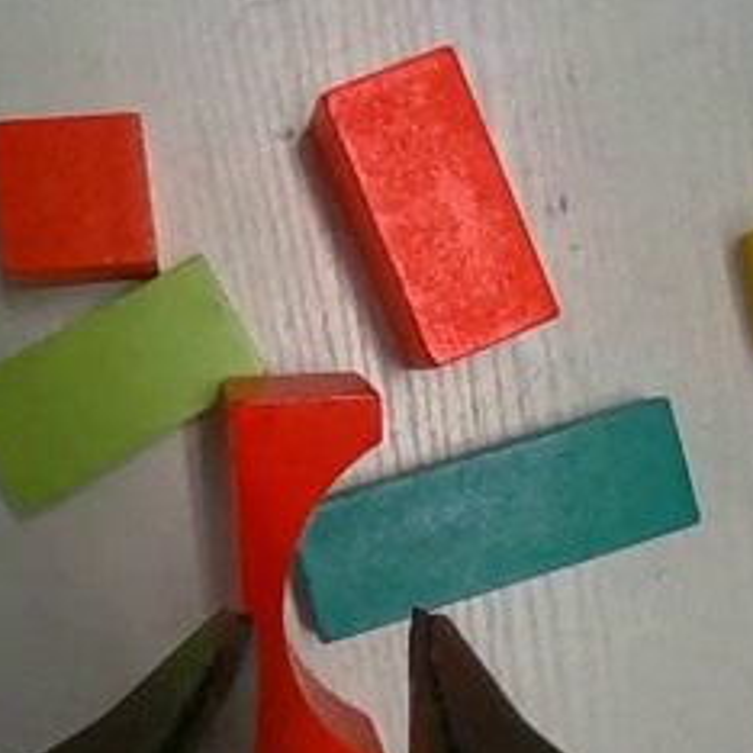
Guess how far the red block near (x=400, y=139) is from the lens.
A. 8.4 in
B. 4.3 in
A
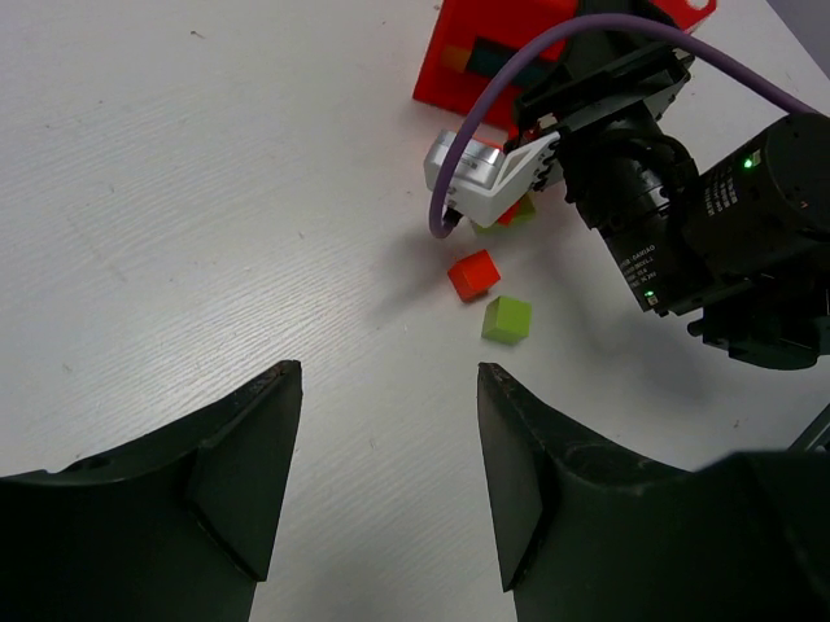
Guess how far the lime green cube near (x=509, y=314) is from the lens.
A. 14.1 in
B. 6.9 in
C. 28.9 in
A
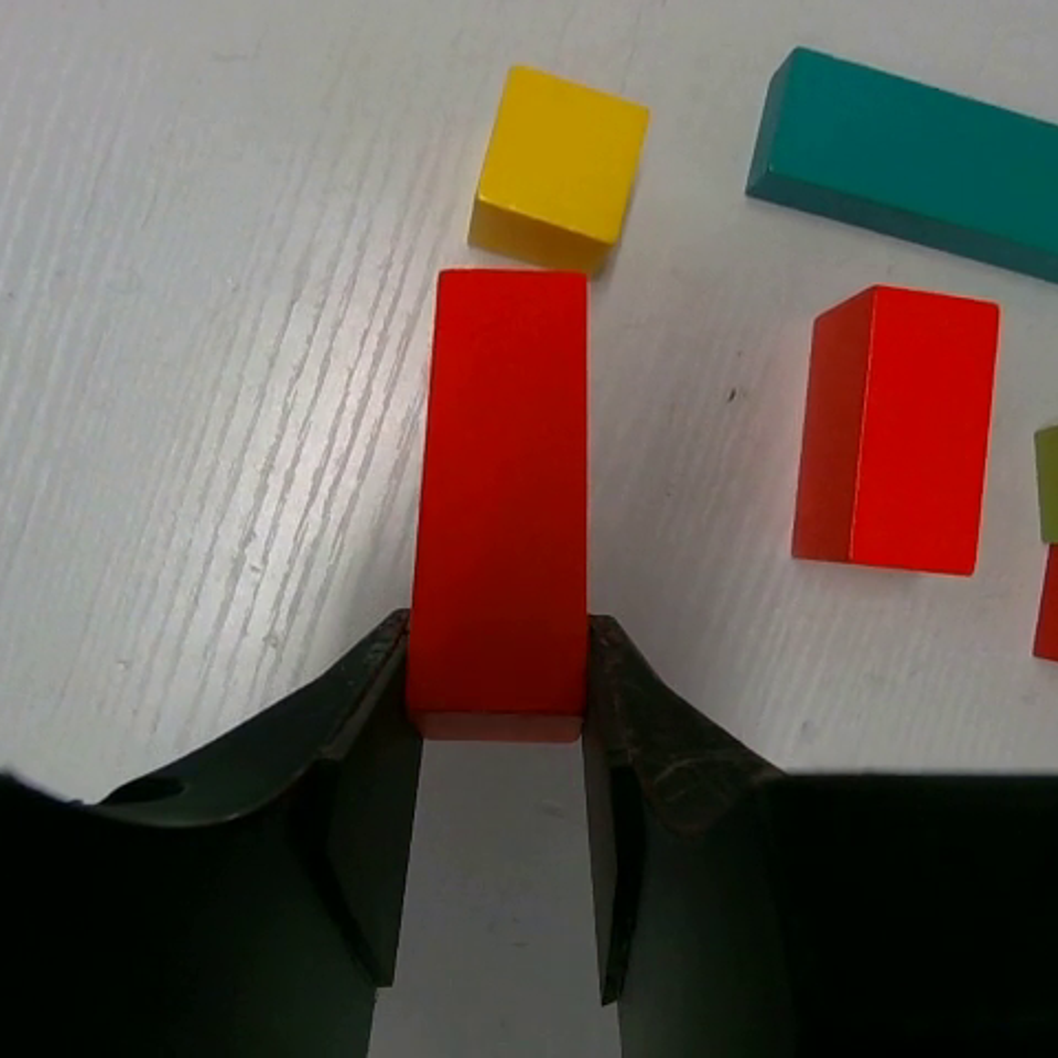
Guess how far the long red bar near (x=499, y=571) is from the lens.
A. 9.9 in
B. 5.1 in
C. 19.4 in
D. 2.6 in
B
